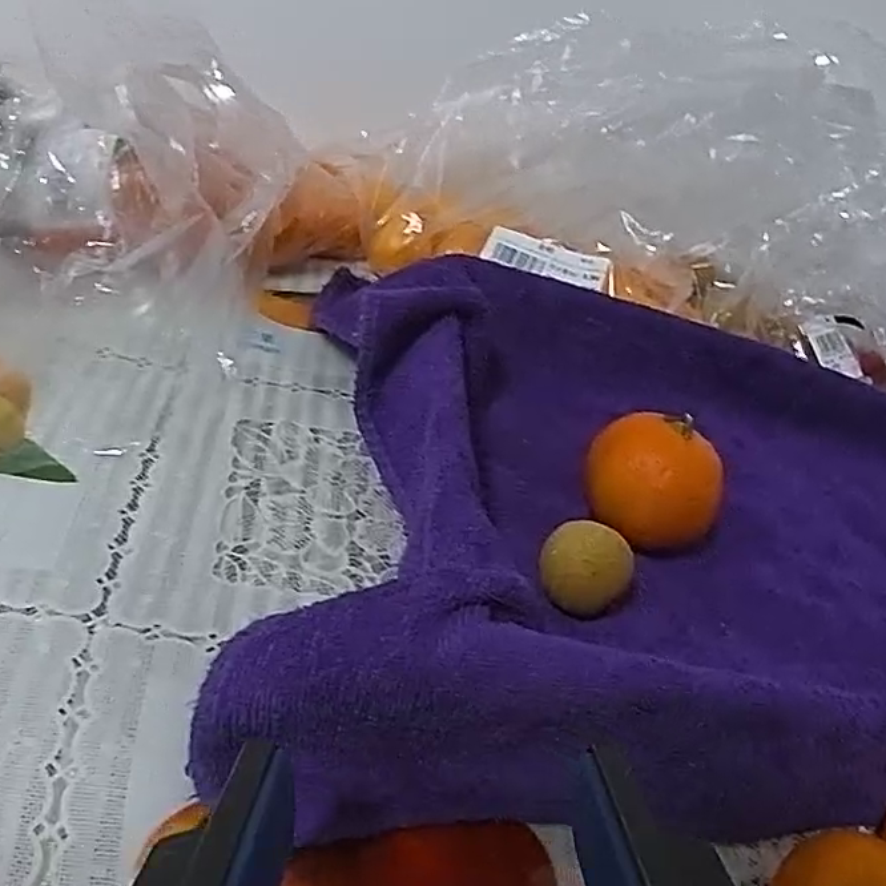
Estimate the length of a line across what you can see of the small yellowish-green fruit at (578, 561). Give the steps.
True span ~ 2.5 cm
Edges: (551, 534), (619, 601)
Span in the image = sqrt((619 - 551)**2 + (601 - 534)**2) = 95 px
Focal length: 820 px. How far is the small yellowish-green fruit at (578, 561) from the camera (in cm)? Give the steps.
Depth = focal length * true span / span in the image = 820 * 2.5 / 95 = 21.6 cm
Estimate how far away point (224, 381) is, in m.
0.266
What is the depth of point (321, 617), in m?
0.151
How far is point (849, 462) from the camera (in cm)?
34.1
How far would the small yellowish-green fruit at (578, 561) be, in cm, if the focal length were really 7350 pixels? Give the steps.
Depth = focal length * true span / span in the image = 7350 * 2.5 / 95 = 193.4 cm
